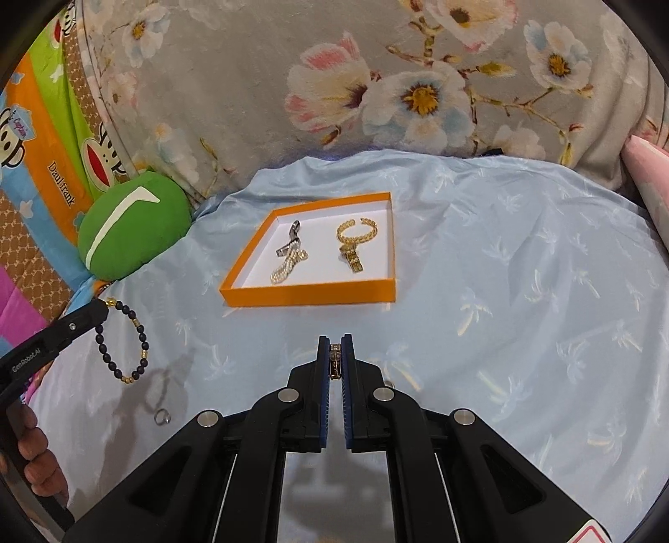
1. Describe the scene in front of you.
A pair of black gripper jaws reaches over a light blue patterned sheet, holding a small gold-coloured item between the tips. Ahead is a shallow open box holding several pieces of jewellery or watches, with a floral fabric behind it. To the left are a green cushion, colourful fabric, and a hand holding a black device with a beaded bracelet hanging on it.
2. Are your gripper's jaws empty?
No, they hold a small gold-coloured item.
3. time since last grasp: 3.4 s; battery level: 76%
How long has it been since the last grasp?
3.4 s
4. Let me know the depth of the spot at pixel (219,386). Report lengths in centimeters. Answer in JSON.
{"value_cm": 22.1}
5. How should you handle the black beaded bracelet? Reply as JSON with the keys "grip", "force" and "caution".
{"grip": "pinch the strand of beads between the jaw tips", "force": "light", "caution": "avoid stretching or snagging the strand"}
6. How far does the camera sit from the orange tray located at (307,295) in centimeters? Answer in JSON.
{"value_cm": 27.3}
